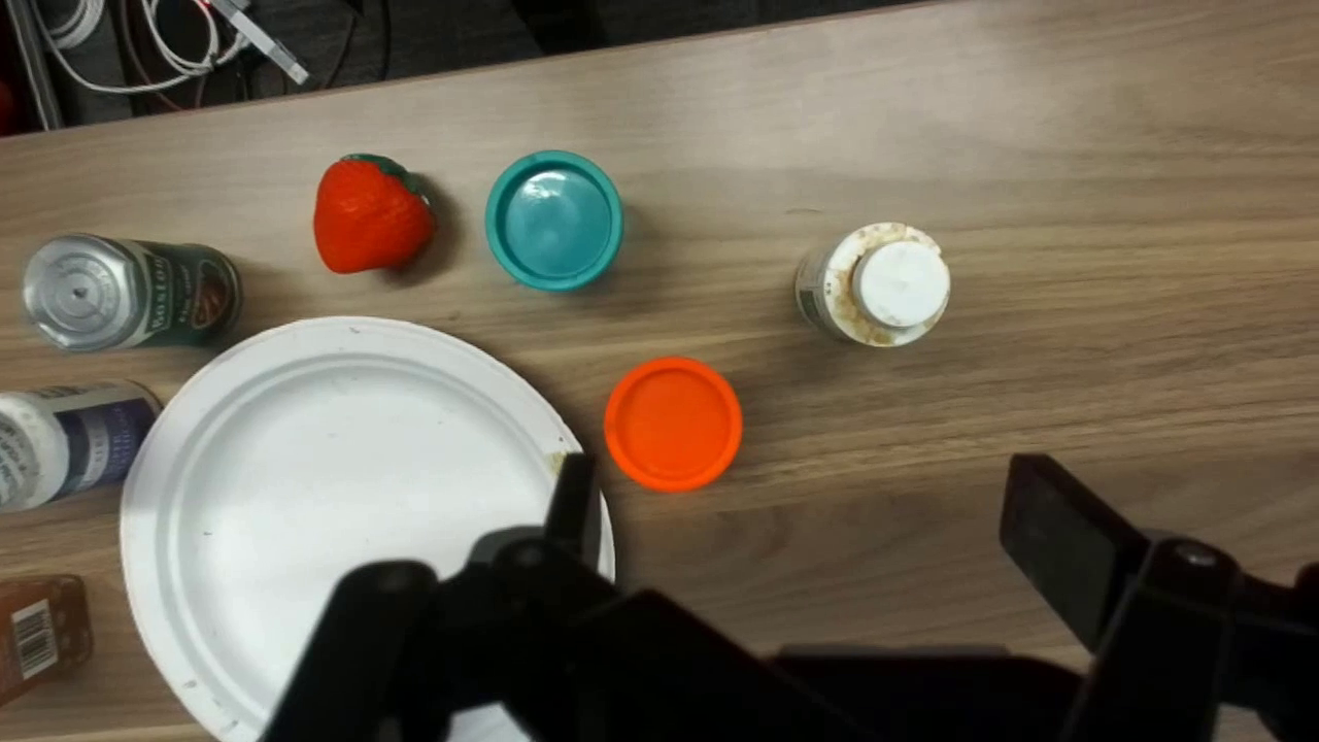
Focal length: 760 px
Q1. From the camera, which is not to the left of the other, the white bottle at (872, 281) or the bottle cap at (551, 207)?
A1. The white bottle

Q2. Suppose the white bottle at (872, 281) is centered in the frame; which way should the camera turn to center the bottle cap at (551, 207) instead, left or right?
A2. Left

